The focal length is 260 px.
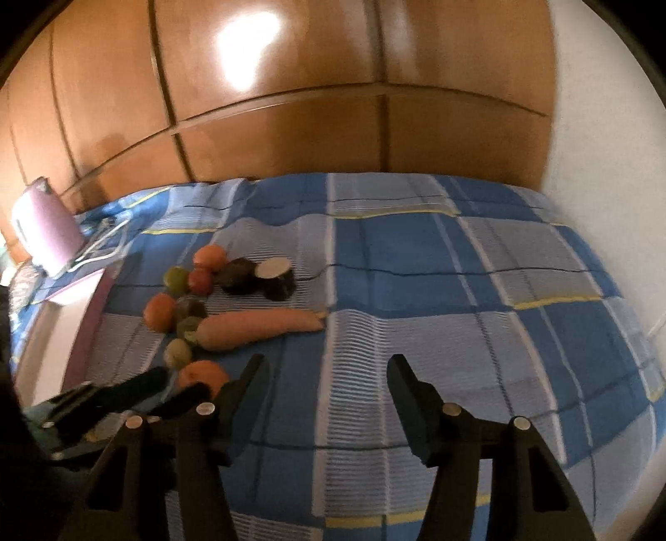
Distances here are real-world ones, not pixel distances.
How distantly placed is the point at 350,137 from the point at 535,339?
40.5cm

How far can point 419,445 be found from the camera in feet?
0.218

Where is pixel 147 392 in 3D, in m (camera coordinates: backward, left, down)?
(-0.136, 0.125, 0.071)

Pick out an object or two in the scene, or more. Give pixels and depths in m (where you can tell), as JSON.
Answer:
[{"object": "carrot", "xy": [258, 327], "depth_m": 0.191}, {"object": "pink kettle", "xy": [43, 227]}]

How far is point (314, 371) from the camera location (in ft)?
0.562

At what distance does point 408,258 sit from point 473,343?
10.8cm

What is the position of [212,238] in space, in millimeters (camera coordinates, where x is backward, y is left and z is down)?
(-323, 159, -72)

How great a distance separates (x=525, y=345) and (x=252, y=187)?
0.441 metres

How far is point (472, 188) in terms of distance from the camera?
0.351 metres

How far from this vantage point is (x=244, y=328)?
18.8cm

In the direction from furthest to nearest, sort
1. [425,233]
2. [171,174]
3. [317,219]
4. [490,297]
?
[171,174] > [317,219] > [425,233] > [490,297]

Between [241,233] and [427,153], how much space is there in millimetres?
352

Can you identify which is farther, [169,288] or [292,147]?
[292,147]

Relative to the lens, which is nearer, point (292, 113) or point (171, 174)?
point (292, 113)

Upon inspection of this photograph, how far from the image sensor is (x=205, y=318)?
190 millimetres

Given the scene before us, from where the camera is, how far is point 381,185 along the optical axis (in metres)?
0.369

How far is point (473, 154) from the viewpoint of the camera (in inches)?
14.93

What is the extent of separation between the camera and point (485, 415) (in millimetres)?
131
